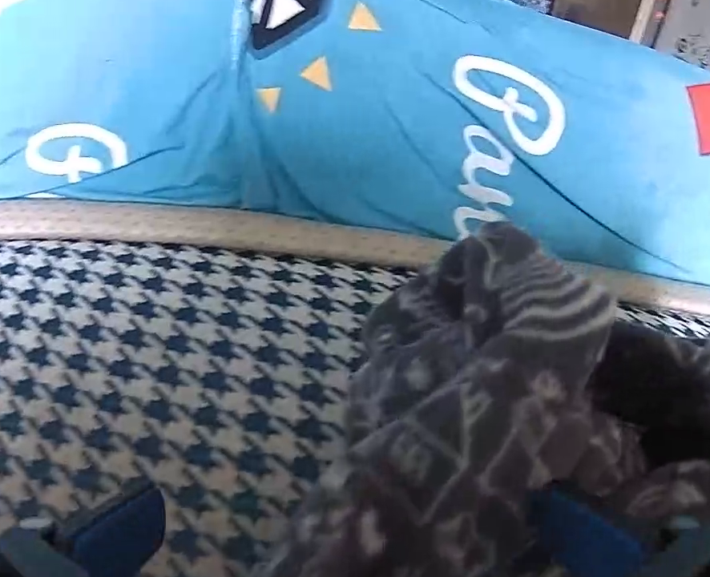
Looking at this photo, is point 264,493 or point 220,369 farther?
point 220,369

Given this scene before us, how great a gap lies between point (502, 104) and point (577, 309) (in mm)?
260

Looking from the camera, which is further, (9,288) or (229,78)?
(229,78)

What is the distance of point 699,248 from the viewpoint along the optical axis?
0.422 metres

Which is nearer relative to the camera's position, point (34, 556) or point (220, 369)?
point (34, 556)

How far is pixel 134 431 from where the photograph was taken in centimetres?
26.2

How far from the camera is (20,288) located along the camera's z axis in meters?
0.318

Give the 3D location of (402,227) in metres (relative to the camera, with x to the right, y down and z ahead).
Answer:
(0.032, -0.042, 0.402)

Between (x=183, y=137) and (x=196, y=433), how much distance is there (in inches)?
7.64

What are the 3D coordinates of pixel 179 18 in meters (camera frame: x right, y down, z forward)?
(-0.109, -0.172, 0.338)

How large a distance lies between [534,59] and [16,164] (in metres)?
0.356

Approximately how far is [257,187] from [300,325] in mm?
105

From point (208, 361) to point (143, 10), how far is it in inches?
8.92

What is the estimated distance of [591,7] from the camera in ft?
7.249

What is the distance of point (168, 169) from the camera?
1.227 ft

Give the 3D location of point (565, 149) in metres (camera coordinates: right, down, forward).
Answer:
(0.143, -0.098, 0.387)

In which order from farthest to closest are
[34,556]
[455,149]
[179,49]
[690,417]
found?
[455,149] > [179,49] > [690,417] > [34,556]

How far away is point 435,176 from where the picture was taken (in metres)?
0.392

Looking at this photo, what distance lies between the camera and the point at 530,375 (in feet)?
0.458

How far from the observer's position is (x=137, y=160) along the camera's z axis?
1.217 feet

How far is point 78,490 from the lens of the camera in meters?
0.234

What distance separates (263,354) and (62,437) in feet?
0.369

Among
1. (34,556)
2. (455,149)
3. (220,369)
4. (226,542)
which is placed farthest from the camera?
(455,149)
